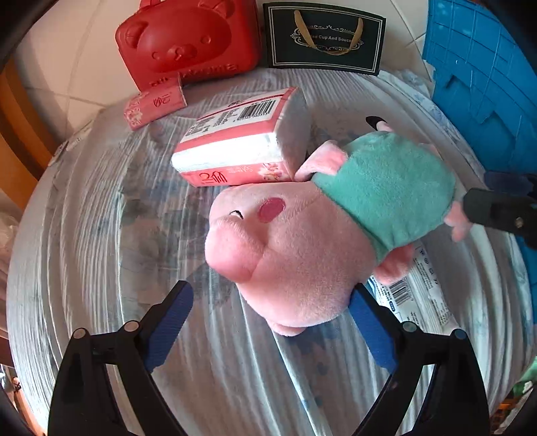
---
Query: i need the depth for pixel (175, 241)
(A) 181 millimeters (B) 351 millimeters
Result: (A) 181 millimeters
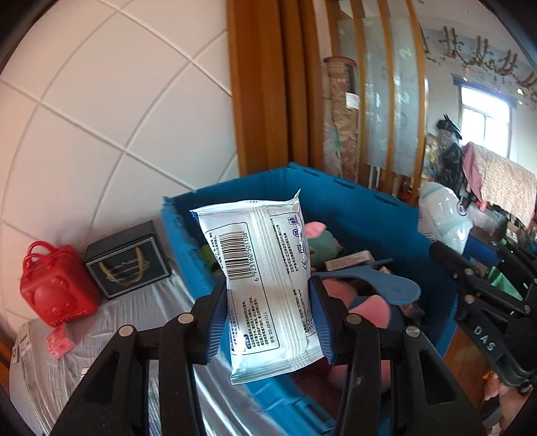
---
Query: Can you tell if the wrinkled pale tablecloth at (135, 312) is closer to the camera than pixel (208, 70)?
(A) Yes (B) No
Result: (A) Yes
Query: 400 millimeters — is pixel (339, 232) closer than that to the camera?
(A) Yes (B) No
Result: (B) No
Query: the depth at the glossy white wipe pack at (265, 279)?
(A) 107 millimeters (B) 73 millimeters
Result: (A) 107 millimeters
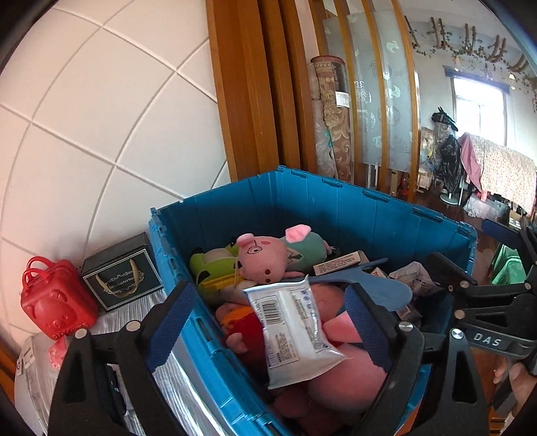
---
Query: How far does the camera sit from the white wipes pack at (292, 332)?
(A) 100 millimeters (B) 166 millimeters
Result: (B) 166 millimeters
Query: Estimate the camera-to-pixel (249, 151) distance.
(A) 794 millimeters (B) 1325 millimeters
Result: (A) 794 millimeters
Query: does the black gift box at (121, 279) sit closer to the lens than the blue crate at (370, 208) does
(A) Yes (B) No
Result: (B) No
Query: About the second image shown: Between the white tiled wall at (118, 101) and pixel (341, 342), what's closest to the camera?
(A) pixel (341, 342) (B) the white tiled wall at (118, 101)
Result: (A) pixel (341, 342)
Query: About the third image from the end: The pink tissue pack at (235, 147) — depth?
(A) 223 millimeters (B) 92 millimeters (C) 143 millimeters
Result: (C) 143 millimeters
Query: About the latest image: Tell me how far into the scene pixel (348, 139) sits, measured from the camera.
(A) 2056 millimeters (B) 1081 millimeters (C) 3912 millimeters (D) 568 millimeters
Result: (B) 1081 millimeters
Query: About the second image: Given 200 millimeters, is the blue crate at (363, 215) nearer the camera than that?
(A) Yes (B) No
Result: (B) No
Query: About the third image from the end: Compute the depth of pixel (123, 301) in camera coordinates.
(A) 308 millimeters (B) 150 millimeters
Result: (B) 150 millimeters
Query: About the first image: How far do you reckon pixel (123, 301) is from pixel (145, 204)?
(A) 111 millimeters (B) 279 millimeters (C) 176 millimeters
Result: (A) 111 millimeters
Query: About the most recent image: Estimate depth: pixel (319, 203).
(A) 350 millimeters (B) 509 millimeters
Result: (B) 509 millimeters
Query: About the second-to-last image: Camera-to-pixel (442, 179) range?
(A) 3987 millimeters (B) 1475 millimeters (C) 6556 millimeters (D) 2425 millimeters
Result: (D) 2425 millimeters
